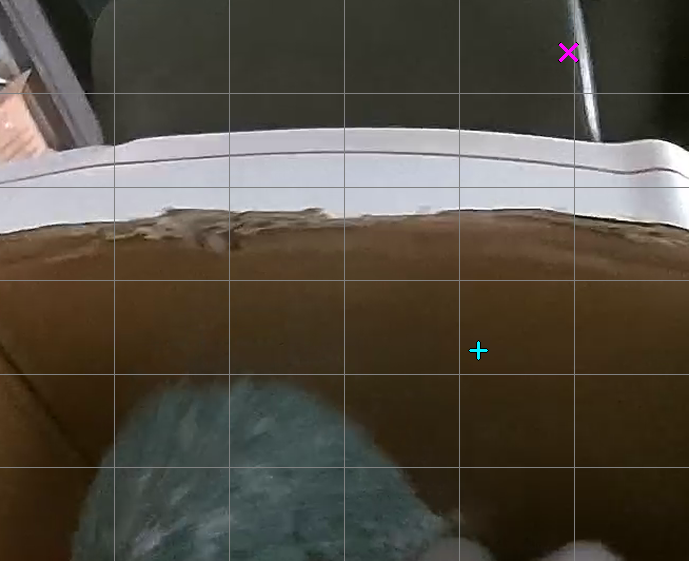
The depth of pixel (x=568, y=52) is thirty-nine centimetres.
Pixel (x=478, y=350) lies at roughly fourteen centimetres from the camera.
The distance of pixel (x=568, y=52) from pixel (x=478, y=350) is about thirty-three centimetres.
